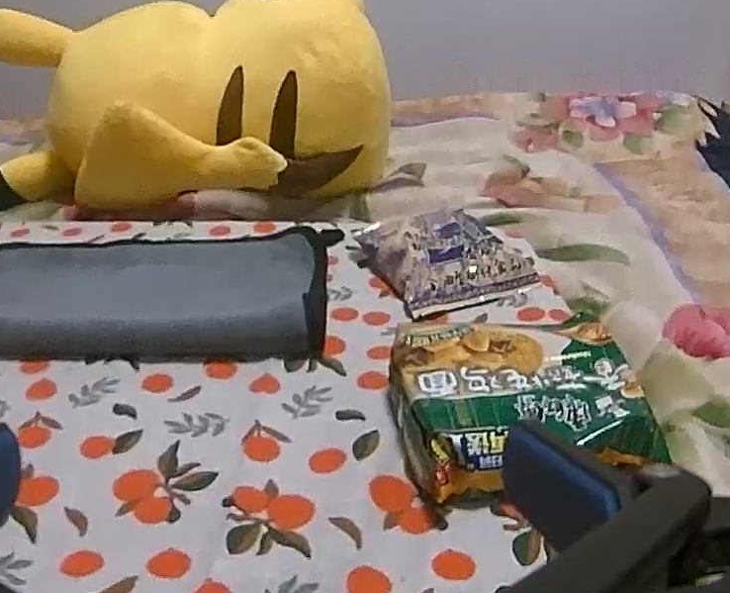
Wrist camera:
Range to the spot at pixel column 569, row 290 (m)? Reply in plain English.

The depth of the spot at pixel column 569, row 290 is 0.584 m.

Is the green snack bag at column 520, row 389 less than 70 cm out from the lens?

yes

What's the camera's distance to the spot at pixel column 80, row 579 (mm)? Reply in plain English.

The spot at pixel column 80, row 579 has a depth from the camera of 298 mm.

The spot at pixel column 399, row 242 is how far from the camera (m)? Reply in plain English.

The estimated depth of the spot at pixel column 399, row 242 from the camera is 0.571 m.

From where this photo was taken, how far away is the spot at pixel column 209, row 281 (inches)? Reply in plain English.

From the viewpoint of this photo, the spot at pixel column 209, row 281 is 21.6 in away.

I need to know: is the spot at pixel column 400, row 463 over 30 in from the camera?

no

